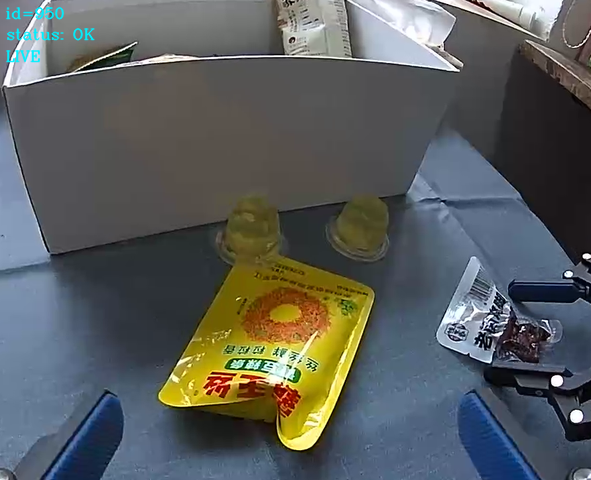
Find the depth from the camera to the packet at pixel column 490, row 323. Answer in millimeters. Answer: about 239 mm
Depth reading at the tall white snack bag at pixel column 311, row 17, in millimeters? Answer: about 342 mm
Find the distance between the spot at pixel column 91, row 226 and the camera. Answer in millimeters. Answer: about 231 mm
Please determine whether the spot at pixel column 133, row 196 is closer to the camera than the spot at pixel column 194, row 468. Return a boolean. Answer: false
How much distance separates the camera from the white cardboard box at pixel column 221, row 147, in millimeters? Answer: about 232 mm
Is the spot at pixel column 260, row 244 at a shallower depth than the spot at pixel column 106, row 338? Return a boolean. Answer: false
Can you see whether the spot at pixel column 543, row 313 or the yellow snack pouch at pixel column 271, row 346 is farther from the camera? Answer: the spot at pixel column 543, row 313
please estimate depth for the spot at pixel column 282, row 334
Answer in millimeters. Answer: about 205 mm
